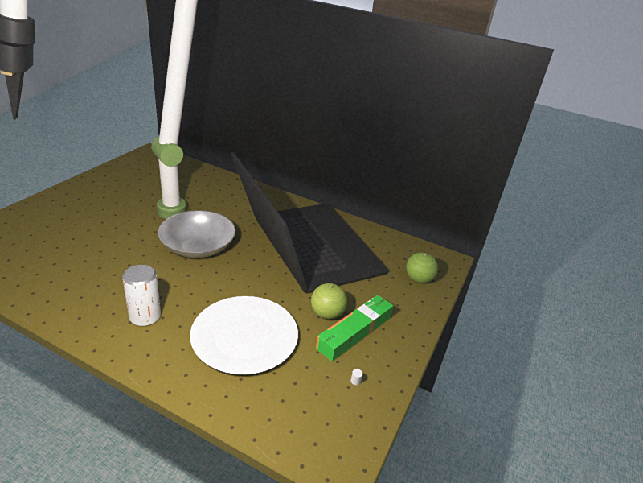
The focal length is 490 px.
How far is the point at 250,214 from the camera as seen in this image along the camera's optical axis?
1.467 meters

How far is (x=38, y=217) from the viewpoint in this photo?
1.345m

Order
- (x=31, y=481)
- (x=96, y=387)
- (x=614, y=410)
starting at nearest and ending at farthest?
(x=31, y=481) → (x=96, y=387) → (x=614, y=410)

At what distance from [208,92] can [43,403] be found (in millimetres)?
1158

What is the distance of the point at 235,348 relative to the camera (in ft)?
3.383

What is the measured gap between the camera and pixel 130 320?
1.062 meters

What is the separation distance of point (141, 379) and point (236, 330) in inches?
8.51

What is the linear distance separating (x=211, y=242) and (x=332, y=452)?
0.666 m

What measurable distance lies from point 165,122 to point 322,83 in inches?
18.25

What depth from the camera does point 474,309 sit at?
2233 millimetres

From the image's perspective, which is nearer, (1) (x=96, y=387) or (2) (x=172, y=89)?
(2) (x=172, y=89)

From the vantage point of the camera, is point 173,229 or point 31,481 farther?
point 31,481

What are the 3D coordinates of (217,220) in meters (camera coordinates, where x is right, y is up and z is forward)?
(-0.288, 0.057, 1.363)

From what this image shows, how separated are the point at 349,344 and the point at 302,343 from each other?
0.101 m

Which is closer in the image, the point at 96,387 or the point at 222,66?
the point at 222,66

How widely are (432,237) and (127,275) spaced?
35.18 inches

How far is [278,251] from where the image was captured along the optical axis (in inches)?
51.56

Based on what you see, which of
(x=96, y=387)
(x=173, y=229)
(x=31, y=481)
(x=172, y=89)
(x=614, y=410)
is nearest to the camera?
(x=172, y=89)

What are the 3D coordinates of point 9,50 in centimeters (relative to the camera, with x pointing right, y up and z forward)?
(-60.8, 37.2, 96.0)

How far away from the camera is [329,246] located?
4.434ft

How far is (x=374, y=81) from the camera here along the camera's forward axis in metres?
1.357

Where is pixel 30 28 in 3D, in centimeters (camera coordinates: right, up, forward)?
(-57.9, 42.3, 98.3)

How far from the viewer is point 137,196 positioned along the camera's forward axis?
1487 millimetres
